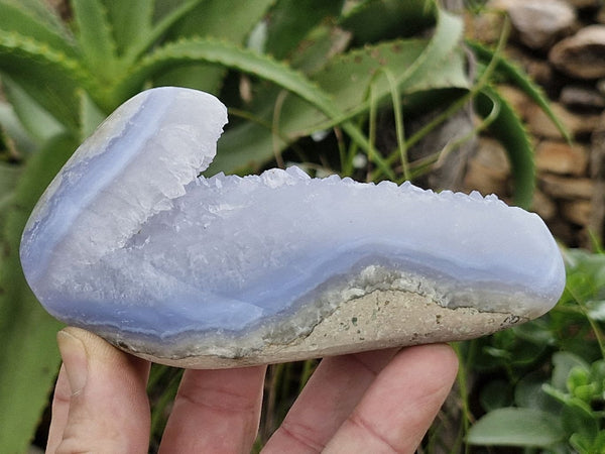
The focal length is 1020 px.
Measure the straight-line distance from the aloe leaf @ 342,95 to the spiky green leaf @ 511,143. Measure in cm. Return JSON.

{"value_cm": 13.4}

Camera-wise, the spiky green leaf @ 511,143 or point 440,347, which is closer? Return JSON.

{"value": "point 440,347"}

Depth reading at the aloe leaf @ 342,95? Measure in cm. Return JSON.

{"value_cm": 70.0}

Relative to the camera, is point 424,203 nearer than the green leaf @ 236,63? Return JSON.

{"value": true}

